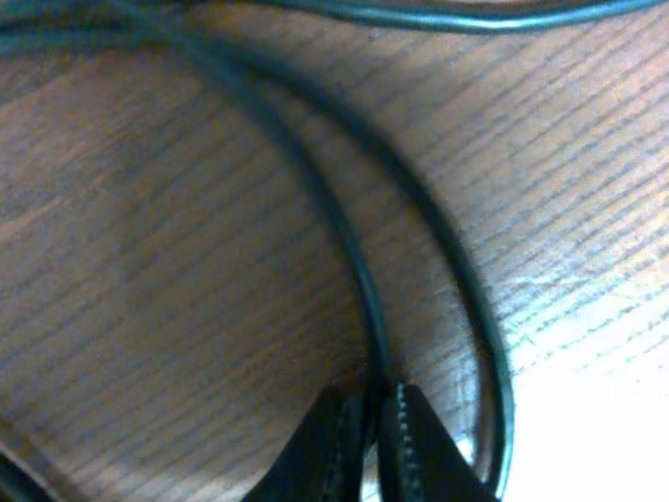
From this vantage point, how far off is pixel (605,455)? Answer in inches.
The camera is 3.7 inches from pixel (605,455).
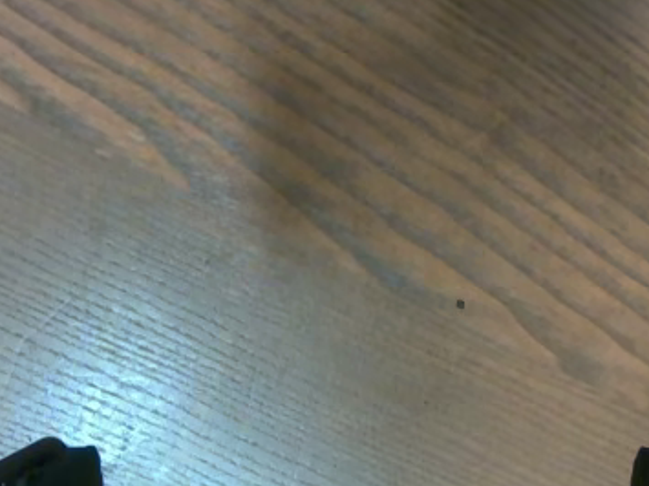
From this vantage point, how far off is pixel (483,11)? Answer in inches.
The camera is 8.9 inches from pixel (483,11).
